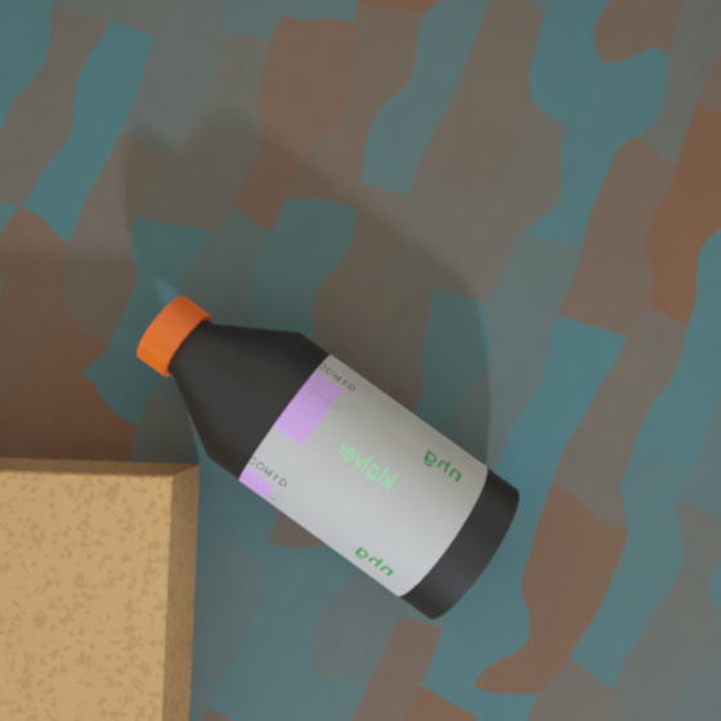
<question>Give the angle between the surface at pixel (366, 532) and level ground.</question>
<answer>approximately 28 degrees</answer>
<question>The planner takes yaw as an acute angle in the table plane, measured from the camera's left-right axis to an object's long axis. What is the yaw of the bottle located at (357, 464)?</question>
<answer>approximately 36 degrees</answer>
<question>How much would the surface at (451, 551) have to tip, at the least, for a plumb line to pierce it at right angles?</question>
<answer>approximately 3 degrees</answer>
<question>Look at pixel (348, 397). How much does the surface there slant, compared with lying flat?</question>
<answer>approximately 44 degrees</answer>
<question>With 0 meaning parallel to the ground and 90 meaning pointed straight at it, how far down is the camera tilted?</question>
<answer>approximately 87 degrees</answer>
